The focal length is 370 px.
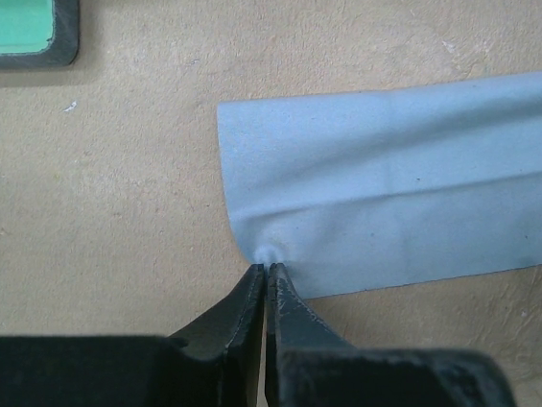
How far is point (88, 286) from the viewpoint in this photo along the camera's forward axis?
160 millimetres

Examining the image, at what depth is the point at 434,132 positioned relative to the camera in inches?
5.58

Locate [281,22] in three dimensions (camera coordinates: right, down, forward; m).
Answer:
(0.004, -0.072, 0.150)

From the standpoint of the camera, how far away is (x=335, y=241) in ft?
0.49

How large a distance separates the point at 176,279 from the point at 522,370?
0.477ft

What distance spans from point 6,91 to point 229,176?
0.10m

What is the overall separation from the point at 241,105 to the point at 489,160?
3.95 inches

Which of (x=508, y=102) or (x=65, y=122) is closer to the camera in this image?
(x=508, y=102)

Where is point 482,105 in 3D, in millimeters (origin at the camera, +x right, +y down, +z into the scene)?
(80, -37, 138)

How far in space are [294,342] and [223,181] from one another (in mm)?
86

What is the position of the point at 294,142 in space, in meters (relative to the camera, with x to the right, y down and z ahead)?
(0.009, -0.024, 0.145)

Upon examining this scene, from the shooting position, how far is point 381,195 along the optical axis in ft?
0.48

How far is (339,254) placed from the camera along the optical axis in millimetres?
149

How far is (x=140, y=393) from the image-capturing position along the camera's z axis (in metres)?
0.03

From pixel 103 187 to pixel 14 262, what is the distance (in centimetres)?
5.1

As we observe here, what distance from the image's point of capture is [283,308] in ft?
0.32

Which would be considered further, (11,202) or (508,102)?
(11,202)

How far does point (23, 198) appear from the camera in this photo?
0.16 m

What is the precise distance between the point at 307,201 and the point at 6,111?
0.13 m

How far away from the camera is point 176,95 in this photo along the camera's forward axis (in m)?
0.15
